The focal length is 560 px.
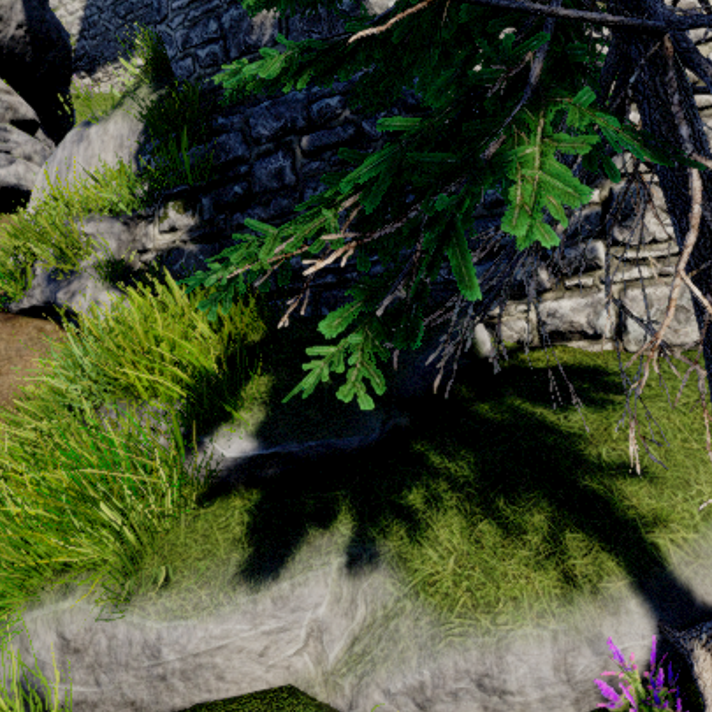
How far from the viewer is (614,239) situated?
16.8 feet

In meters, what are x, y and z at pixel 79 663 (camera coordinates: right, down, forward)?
(-1.78, 1.97, 3.85)

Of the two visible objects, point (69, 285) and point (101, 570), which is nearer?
point (101, 570)

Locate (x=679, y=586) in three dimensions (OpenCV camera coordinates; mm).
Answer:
(1908, 1337, 3424)

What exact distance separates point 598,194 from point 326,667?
4.44 m

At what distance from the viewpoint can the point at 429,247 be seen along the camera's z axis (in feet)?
4.74

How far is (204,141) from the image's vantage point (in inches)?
259

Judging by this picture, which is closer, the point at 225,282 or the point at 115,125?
the point at 225,282

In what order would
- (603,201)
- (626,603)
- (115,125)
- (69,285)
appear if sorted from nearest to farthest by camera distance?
(626,603) → (603,201) → (69,285) → (115,125)

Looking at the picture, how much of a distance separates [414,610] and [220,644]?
3.99 feet

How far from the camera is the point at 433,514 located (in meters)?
3.88

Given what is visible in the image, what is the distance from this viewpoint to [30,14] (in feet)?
44.0

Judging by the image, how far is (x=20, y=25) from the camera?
13.3 m

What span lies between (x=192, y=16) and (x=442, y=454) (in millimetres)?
6092

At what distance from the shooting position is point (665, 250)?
16.4ft

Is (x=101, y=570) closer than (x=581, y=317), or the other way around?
(x=101, y=570)

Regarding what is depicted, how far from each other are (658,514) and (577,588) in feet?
2.42

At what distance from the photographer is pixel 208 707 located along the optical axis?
141 inches

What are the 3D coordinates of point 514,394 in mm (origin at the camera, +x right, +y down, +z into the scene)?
(1328, 302, 4738)

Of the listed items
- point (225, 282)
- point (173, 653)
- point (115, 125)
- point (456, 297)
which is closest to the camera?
point (225, 282)

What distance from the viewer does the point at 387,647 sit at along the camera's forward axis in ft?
11.6

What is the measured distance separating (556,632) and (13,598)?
11.7 feet

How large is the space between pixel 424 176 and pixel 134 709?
151 inches
